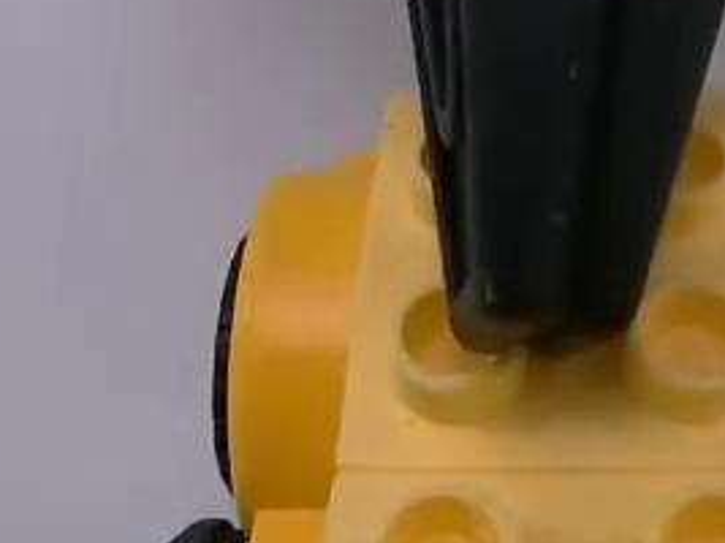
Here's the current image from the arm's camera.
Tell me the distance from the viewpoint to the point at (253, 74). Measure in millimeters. 154
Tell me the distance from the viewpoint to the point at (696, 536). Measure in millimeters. 70
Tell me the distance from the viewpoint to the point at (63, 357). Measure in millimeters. 130
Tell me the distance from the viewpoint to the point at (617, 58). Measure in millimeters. 61
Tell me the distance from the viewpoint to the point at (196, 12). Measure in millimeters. 163
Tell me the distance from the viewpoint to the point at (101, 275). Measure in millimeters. 136
